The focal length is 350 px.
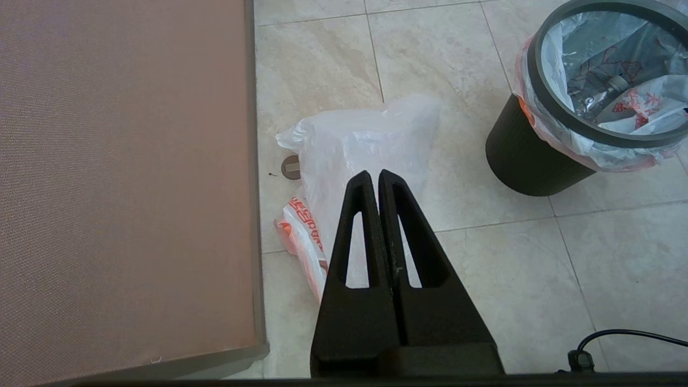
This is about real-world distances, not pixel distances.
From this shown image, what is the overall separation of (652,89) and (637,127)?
78 millimetres

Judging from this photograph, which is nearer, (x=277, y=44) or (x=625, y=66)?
(x=625, y=66)

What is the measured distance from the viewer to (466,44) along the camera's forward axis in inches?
35.71

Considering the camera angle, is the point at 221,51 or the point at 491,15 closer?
the point at 221,51

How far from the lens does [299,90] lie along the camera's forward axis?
85.2cm

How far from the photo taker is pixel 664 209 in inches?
27.98

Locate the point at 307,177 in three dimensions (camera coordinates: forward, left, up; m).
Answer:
(0.630, 0.066, 0.036)

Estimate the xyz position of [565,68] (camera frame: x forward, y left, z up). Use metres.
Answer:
(0.599, -0.380, 0.221)

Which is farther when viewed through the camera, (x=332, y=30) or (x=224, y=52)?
(x=332, y=30)

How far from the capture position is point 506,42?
904mm

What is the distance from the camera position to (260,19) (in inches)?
37.37

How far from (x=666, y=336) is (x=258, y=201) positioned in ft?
2.634

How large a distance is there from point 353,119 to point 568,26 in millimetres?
376

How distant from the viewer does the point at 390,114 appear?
2.249 feet

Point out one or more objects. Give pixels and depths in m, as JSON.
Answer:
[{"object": "full trash bag", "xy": [633, 99], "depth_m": 0.529}, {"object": "new bag", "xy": [307, 223], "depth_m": 0.591}]

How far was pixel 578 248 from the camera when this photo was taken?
0.693 metres

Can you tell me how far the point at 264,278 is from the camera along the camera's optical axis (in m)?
0.673

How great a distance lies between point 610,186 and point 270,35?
2.883 ft
